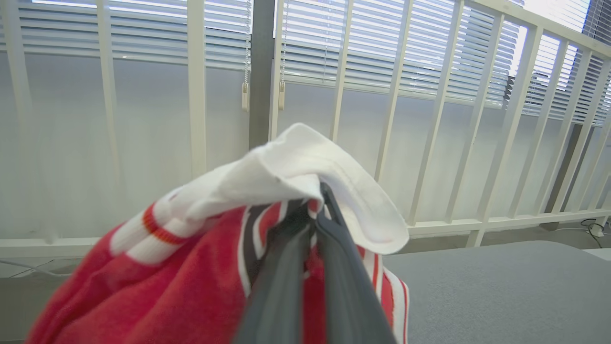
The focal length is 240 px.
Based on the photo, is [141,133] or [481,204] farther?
[481,204]

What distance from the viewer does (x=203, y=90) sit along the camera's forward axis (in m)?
0.608

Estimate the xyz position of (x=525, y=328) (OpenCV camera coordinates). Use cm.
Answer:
(31.3, 22.4, 31.0)

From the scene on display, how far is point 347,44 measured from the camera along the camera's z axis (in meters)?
0.700

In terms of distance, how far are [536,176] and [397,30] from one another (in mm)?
1120

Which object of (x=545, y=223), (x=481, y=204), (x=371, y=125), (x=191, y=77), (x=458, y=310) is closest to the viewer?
(x=458, y=310)

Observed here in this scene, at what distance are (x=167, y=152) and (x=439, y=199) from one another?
45.79 inches

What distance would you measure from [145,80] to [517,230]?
191.4cm

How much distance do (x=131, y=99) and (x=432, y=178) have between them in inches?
47.15

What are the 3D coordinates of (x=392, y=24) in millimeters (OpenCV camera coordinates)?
(285, -477, 743)

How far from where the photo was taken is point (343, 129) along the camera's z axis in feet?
2.940

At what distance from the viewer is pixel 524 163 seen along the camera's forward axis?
1.100 meters

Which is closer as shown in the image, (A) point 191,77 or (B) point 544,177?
(A) point 191,77

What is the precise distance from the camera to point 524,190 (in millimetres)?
1172

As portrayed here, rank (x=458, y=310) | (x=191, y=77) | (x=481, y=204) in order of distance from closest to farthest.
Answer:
(x=458, y=310), (x=191, y=77), (x=481, y=204)

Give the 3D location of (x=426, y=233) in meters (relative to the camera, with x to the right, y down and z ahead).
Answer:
(0.532, 0.274, 1.011)

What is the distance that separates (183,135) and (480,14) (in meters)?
1.183

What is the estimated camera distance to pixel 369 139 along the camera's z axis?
0.931 meters

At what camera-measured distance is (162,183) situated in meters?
0.881

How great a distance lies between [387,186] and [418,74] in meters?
0.441

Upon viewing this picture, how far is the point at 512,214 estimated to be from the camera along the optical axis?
1.154 metres

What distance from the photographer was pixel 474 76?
2.960ft

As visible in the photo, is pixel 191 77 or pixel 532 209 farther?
pixel 532 209
